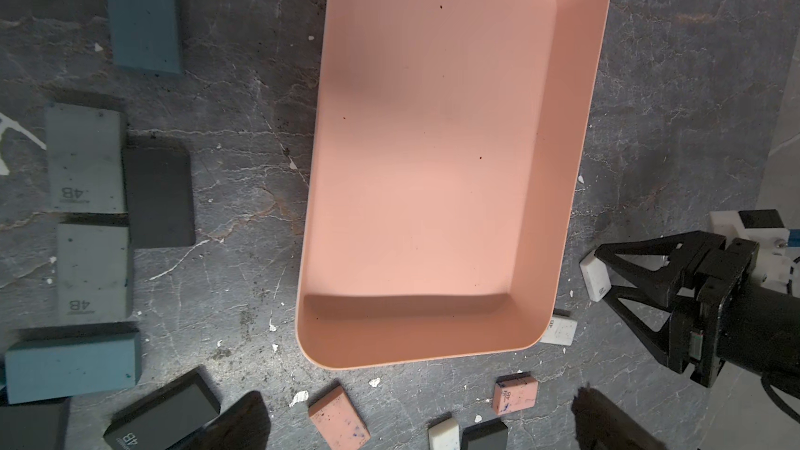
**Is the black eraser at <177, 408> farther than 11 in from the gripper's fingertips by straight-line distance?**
No.

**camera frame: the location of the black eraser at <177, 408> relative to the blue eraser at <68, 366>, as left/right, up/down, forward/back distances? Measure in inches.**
1.3 right, 1.2 down and 0.9 forward

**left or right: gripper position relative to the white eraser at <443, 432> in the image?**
left

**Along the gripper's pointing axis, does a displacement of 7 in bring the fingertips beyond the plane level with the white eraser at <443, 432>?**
Yes.

